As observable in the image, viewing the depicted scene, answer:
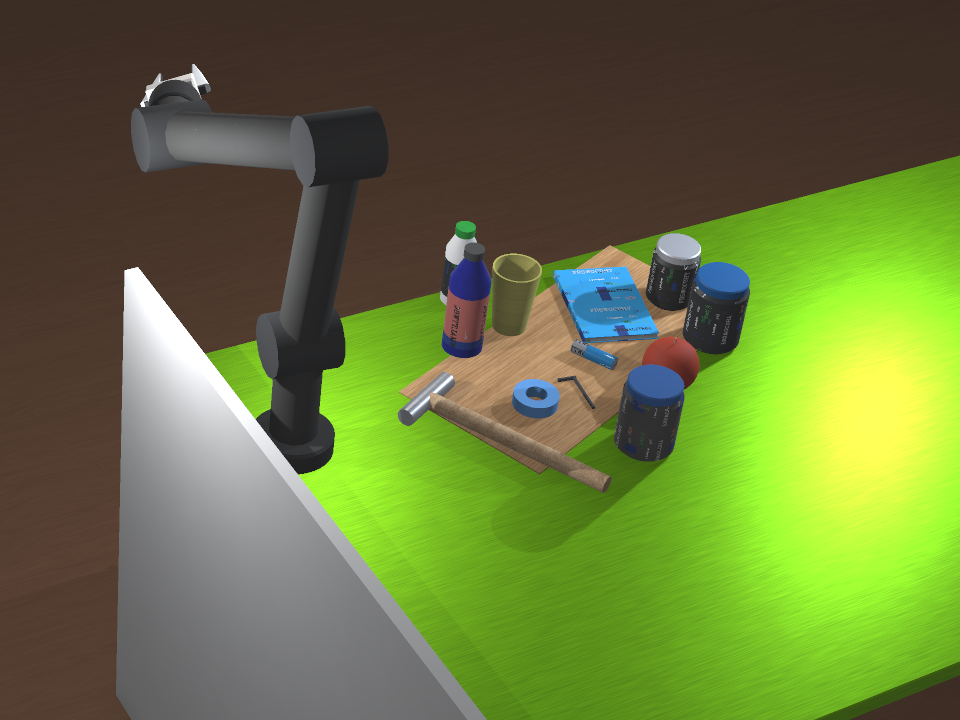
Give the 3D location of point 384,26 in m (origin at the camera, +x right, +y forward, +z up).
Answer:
(-0.228, 5.438, 0.795)

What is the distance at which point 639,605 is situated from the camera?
297.6cm

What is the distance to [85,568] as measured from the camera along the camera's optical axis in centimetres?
386.4

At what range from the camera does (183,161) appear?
3076 mm

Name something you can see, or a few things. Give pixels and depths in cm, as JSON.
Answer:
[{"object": "hammer", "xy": [496, 432], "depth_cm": 319.0}, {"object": "book", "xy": [605, 305], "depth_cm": 347.7}]

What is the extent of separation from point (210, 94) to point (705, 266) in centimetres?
200.0

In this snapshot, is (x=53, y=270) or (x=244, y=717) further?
(x=53, y=270)

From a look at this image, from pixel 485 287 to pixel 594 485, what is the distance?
0.348m

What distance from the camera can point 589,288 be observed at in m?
3.508

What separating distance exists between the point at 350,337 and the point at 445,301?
0.568ft

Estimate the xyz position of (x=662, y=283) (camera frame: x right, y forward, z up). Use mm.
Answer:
(278, 3472, 116)

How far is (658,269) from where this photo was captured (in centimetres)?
346.5

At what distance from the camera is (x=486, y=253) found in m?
4.735

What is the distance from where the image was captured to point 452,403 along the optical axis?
322.3 cm

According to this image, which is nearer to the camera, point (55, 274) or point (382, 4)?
point (55, 274)

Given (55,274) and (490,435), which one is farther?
(55,274)

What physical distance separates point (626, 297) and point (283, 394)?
678 millimetres

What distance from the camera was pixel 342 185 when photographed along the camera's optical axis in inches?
109.33
